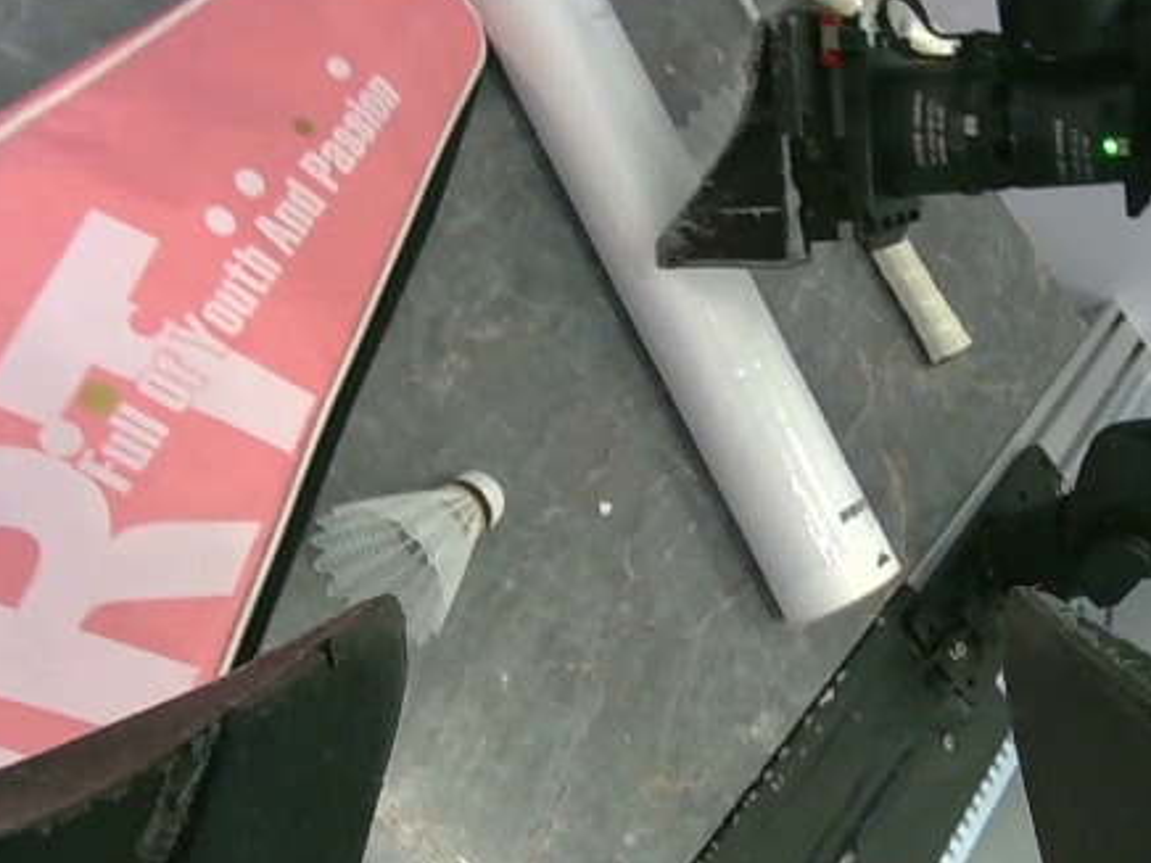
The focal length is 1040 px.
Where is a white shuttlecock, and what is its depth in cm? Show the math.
Location: (407, 547)
Opposite edges: (352, 505), (465, 567)
Size in the image = sqrt((465 - 352)^2 + (567 - 505)^2) = 129 px
Physical size ≈ 5.0 cm
Distance = focal length * physical size / size in the image = 1040 * 5.0 / 129 = 40.3 cm
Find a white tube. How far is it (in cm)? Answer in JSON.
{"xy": [706, 325], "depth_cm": 50.7}
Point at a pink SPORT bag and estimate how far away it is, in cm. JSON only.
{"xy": [112, 299], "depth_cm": 37.7}
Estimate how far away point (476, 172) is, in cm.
52.1
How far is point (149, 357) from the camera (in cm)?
38.1
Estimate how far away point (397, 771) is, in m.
0.41
